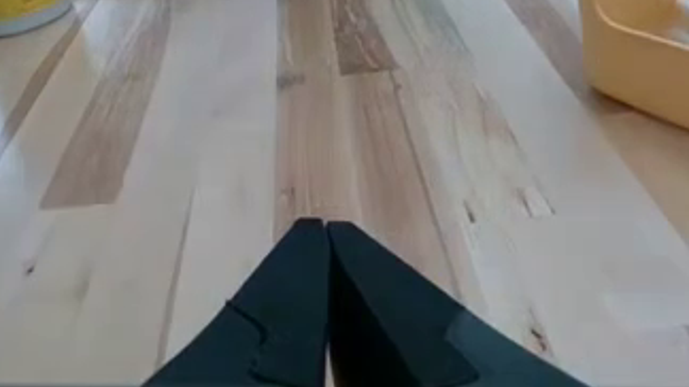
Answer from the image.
How far away from the viewer does the spot at pixel [607, 226] sit in m?

approximately 0.324 metres

How far does the spot at pixel [200, 109] lie from the point of view of this shot in m?

approximately 0.445 metres

What distance separates the spot at pixel [200, 109] from the spot at pixel [607, 226] in m?

approximately 0.252 metres

